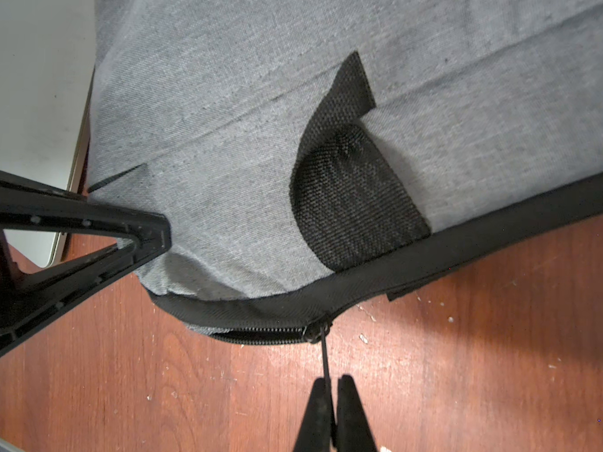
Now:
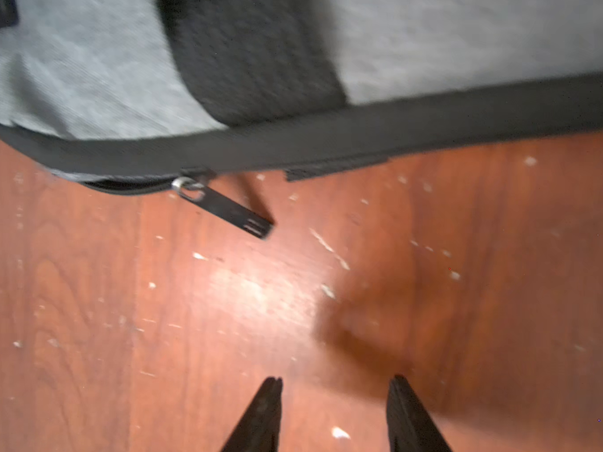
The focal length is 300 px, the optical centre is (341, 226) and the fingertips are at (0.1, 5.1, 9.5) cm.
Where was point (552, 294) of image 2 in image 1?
[521, 326]
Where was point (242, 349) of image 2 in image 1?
[307, 388]
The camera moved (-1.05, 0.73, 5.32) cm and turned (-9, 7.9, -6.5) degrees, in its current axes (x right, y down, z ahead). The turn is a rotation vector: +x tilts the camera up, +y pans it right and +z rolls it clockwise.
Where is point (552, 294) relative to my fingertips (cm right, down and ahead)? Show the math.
Match in image 1: (521, 326)
Lens distortion: small
With the camera's turn undone = (521, 326) rotated by (9, -7.9, 6.5) degrees = (454, 286)
Disparity in x = 454 - 552 = -98 px
Pixels from centre = 454 - 341 = 113 px
Depth = (focal length · move right - pixels from centre · move ahead) / disparity = (300 · (-1.05) - 113 · 5.32) / (-98) = (-315 - 601.16) / (-98) = -916.16 / (-98) = 9.3 cm
Right of the camera = (x - centre x) · depth / focal length = (552 - 341) · 9.3 / 300 = 6.5 cm
Down from the camera = (y - centre y) · depth / focal length = (294 - 226) · 9.3 / 300 = 2.1 cm
From the fingertips = (right, down, depth) - fingertips = (6.5, 2.1, 9.3) - (0.1, 5.1, 9.5) = (6.4, -3.0, -0.2) cm
Would the fingertips close on that exact spot? no
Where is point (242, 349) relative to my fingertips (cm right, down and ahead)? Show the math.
Match in image 1: (307, 388)
Lens distortion: small, but non-square pixels can throw off triangulation
Depth ≈ 12.4 cm
Right of the camera ≈ -4.1 cm
Down from the camera ≈ 4.8 cm
From the fingertips = (right, down, depth) - fingertips = (-4.1, 4.8, 12.4) - (0.1, 5.1, 9.5) = (-4.2, -0.3, 2.9) cm
Would the fingertips close on that exact spot? no
